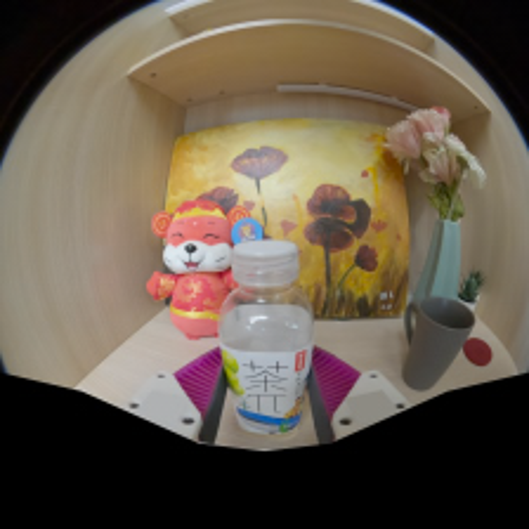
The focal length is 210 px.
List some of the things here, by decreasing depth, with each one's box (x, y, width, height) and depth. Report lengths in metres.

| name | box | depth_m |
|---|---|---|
| flower painting | [165, 118, 244, 201] | 0.339 |
| red plush toy | [146, 198, 90, 142] | 0.276 |
| pink artificial flower | [385, 120, 35, 41] | 0.223 |

